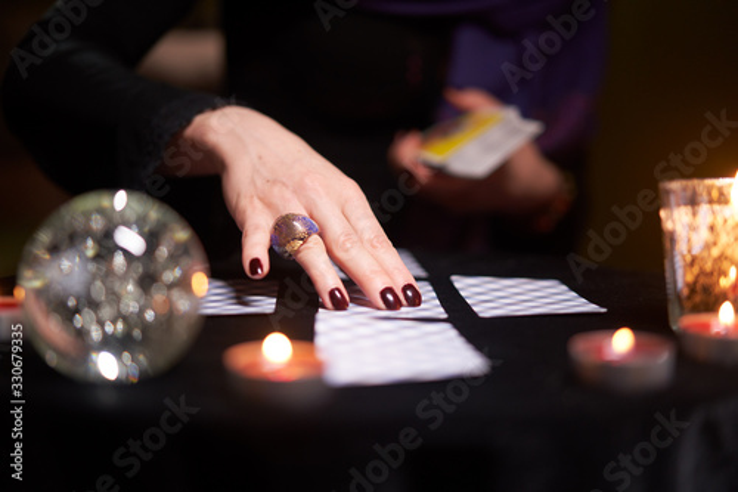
Determine whether the tea light candle at <623, 359> is positioned at a distance of less than 20 centimetres from the camera. Return a boolean.
false
What depth does the camera see the playing card at <393, 350> at, in centimetres?
around 42.9 centimetres
How far is point <90, 121> beyond point <554, 420> as seen from the camera, in centimetres?
around 29.1 centimetres
